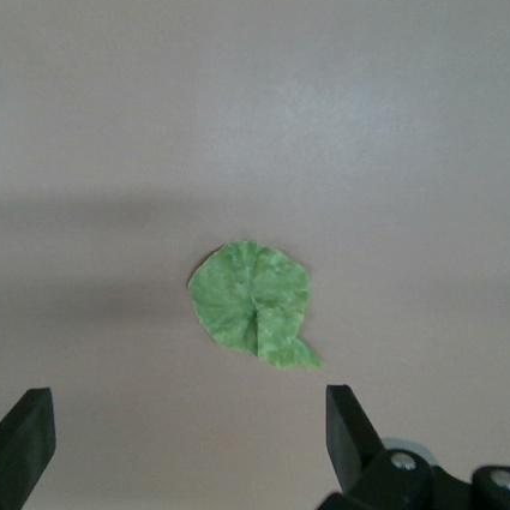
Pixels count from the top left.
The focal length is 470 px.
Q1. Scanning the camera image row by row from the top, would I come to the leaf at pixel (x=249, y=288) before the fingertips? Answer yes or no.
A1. yes

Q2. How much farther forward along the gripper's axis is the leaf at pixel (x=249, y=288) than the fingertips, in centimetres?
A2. 27.0 cm

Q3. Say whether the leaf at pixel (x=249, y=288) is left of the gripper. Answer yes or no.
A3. no

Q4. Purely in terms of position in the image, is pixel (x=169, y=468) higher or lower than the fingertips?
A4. lower

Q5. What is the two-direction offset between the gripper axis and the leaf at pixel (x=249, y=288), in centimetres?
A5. right by 3.9 cm and down by 3.2 cm

